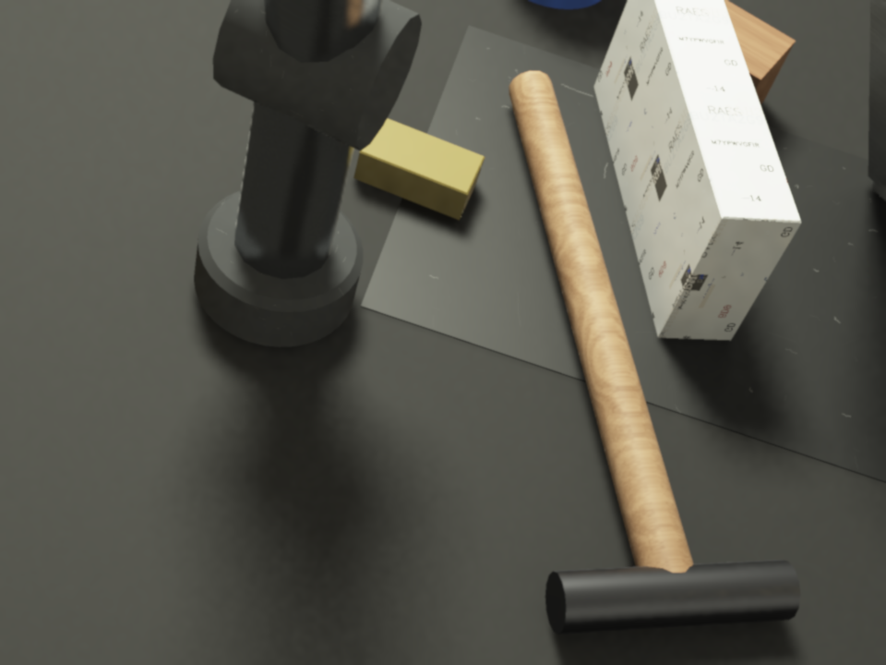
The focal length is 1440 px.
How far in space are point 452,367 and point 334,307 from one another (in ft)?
0.22

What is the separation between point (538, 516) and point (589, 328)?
10.2 cm

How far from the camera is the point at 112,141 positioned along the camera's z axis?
0.75 metres

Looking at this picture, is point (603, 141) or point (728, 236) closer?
point (728, 236)

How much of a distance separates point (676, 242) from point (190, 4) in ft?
1.04

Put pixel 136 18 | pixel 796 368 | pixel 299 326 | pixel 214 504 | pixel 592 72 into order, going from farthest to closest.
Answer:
pixel 592 72, pixel 136 18, pixel 796 368, pixel 299 326, pixel 214 504

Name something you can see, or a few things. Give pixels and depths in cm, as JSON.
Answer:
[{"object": "hammer", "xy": [626, 431], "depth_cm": 67.3}]

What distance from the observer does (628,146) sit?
0.80 m

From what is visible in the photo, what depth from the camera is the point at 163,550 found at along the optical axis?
61.4cm

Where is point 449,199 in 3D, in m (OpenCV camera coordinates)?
(0.004, -0.070, 0.756)

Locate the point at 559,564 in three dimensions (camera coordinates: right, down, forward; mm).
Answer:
(53, 105, 650)

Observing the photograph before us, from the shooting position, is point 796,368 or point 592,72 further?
point 592,72

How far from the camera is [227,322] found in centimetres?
68.1

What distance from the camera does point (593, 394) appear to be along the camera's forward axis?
695mm

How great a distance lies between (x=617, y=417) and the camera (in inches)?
26.69

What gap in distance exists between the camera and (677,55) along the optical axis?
0.74 meters

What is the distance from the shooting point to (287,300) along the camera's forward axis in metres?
0.67

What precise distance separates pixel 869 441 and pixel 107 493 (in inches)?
14.89
